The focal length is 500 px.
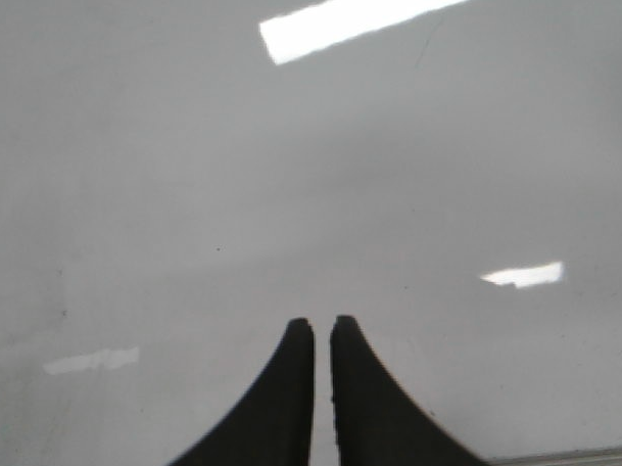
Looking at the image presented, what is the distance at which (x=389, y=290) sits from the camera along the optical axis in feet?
0.812

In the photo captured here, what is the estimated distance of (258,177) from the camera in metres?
0.260

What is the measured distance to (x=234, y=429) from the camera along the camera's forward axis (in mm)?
73

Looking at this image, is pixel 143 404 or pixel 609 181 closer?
pixel 609 181

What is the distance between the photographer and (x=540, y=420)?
0.237 meters

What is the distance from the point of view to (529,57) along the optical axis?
0.229 m

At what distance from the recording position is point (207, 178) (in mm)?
266

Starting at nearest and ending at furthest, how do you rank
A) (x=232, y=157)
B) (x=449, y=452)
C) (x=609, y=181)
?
(x=449, y=452) < (x=609, y=181) < (x=232, y=157)

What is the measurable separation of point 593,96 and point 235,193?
177mm

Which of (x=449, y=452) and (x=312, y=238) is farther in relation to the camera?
(x=312, y=238)

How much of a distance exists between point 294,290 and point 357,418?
0.606 feet

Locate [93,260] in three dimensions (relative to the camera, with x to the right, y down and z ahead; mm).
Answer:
(-121, 15, 283)

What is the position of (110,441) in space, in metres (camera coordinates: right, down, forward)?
(-0.111, 0.116, 0.286)

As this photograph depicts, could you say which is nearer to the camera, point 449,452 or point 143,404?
point 449,452

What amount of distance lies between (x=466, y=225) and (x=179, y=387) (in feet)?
0.569

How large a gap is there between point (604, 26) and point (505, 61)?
4.4cm

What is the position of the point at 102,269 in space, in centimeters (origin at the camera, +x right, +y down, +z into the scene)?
(-11.6, 2.0, 28.2)

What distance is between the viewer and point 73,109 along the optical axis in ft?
0.929

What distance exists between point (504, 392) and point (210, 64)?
22.1 cm

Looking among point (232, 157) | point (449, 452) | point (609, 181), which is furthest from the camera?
point (232, 157)

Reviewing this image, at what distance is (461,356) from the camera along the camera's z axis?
0.243 meters

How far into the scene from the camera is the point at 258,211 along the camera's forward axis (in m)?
0.260

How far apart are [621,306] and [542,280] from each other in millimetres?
35
